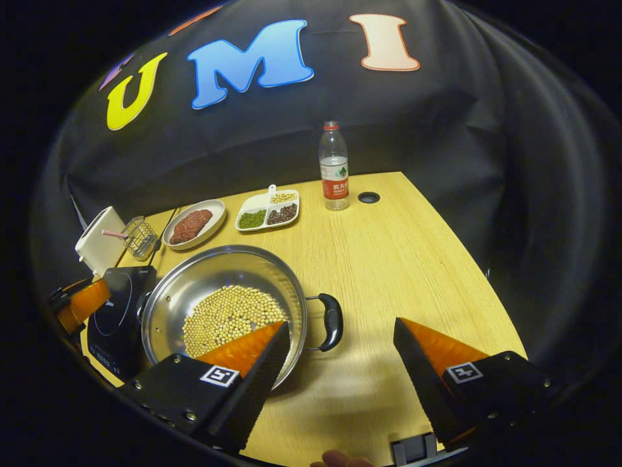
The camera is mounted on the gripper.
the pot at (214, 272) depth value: 32.4cm
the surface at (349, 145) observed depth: 52.4cm
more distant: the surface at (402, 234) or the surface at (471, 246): the surface at (471, 246)
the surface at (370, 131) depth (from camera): 48.7cm
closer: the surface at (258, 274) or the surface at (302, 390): the surface at (302, 390)
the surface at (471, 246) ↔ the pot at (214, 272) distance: 77.5cm
